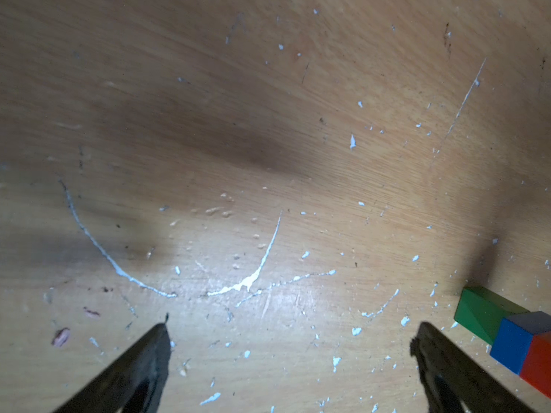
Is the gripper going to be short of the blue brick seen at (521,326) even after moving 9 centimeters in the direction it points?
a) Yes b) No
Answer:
b
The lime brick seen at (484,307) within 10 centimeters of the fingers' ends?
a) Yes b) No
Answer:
b
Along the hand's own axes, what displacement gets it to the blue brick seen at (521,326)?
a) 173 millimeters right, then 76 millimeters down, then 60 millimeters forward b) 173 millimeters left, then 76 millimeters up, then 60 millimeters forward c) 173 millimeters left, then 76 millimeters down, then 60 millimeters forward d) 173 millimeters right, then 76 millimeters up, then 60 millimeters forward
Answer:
a
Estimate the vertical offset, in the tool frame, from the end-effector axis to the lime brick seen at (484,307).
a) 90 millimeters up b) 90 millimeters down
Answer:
b
